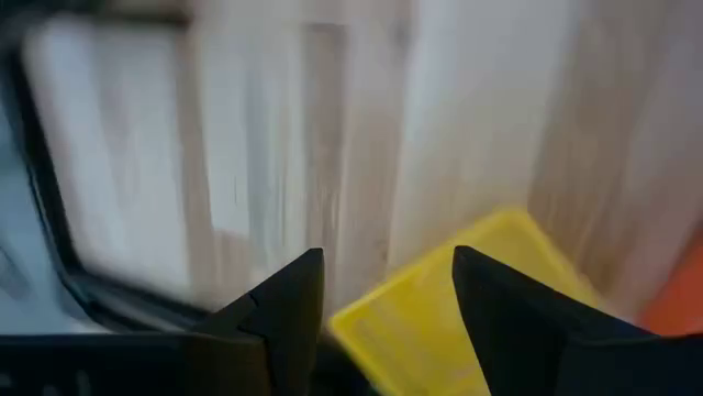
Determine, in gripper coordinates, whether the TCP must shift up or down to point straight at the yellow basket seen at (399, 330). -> down
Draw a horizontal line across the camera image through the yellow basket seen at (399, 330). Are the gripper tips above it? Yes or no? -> yes
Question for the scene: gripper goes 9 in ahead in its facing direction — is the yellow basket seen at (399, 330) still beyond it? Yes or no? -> no
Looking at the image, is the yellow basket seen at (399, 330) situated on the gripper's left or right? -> right
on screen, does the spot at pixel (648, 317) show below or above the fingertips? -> below
